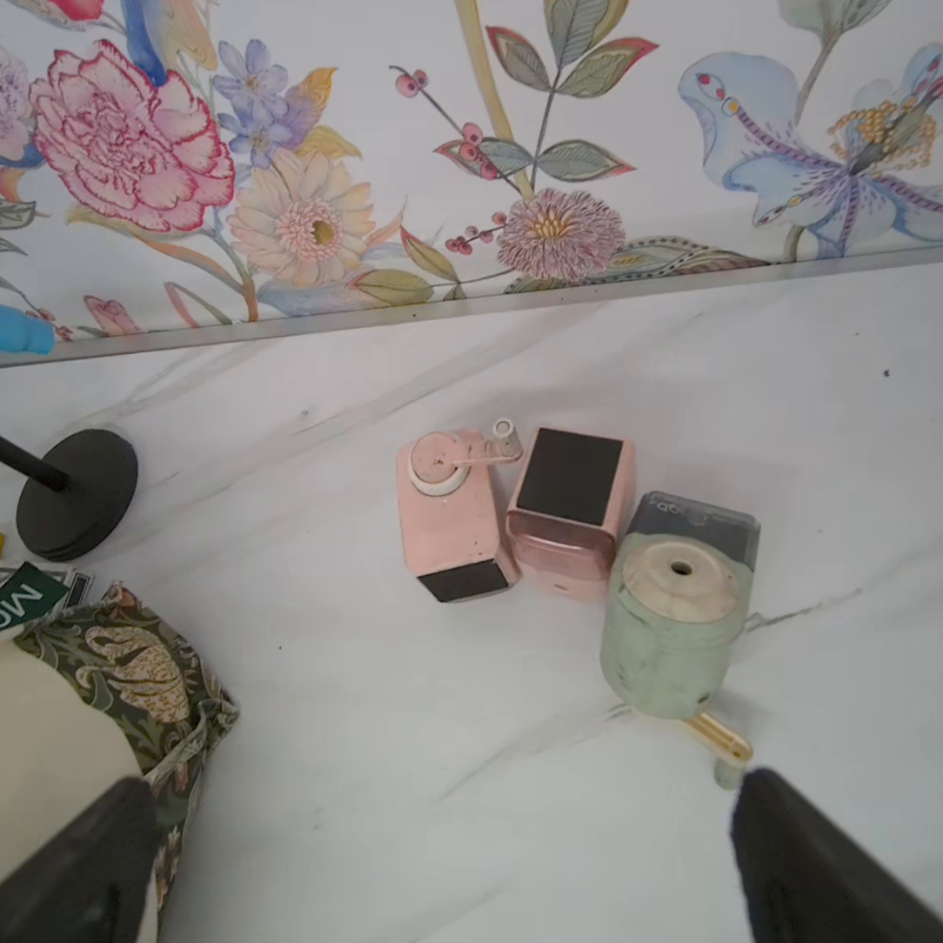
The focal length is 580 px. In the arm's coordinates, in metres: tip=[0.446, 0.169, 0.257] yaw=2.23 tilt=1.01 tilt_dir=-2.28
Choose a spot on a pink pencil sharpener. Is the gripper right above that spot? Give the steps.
Pink pencil sharpener: at (573, 495)
Going straight down, the gripper lands at: (580, 841)
Error right in the image ≈ 0.020 m
Error up in the image ≈ 0.134 m
Image right, in the arm's axes = (cos(yaw), sin(yaw)) = (cos(2.23), sin(2.23)) = (-0.612, 0.790)
Image up, in the arm's axes = (-sin(yaw), cos(yaw)) = (-0.790, -0.612)
Move = error right · image right + error up · image up = 0.020 · (-0.612, 0.790) + 0.134 · (-0.790, -0.612) = (-0.118, -0.066) m
Goal = tip + move = (0.446, 0.169) + (-0.118, -0.066) = (0.328, 0.103) m
Distance to move = √((-0.118)² + (-0.066)²) = 0.135 m
Lined up (within 0.02 m)? 0.135 ≥ 0.02, so no
